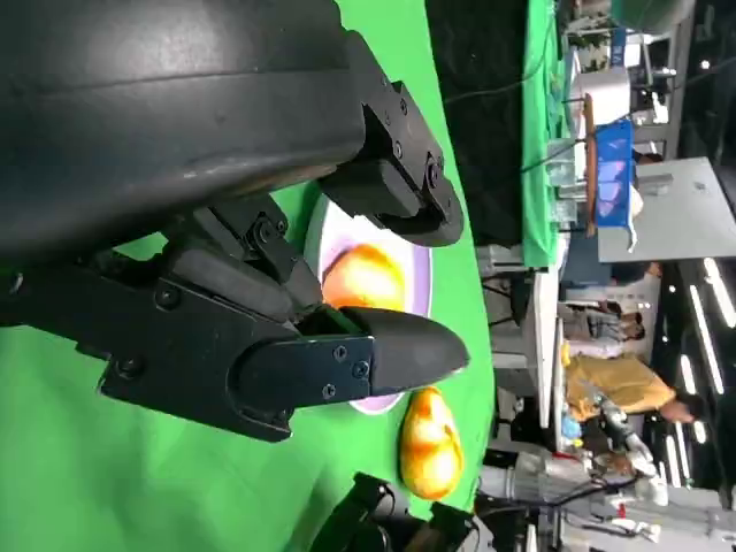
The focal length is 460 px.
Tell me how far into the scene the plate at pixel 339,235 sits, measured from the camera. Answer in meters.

Close to 0.32 m.

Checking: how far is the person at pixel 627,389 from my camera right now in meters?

Its depth is about 2.49 m.

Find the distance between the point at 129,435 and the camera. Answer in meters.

Roughly 0.18 m from the viewpoint.

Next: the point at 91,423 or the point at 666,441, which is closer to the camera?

Looks like the point at 91,423.

